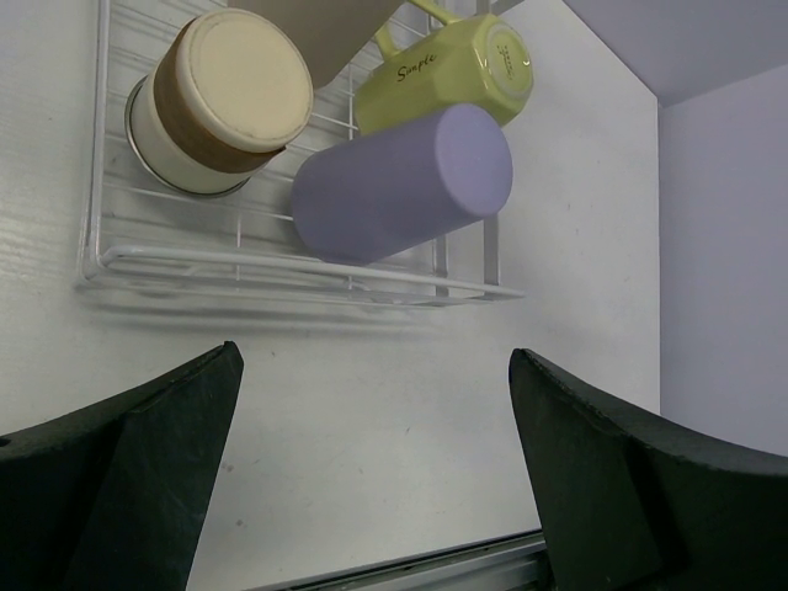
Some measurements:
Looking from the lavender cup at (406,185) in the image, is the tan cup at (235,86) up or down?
Up
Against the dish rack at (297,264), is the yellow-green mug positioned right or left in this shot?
Right
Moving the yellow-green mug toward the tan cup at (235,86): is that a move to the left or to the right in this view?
Left
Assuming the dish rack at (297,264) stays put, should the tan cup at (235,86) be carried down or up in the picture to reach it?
Down
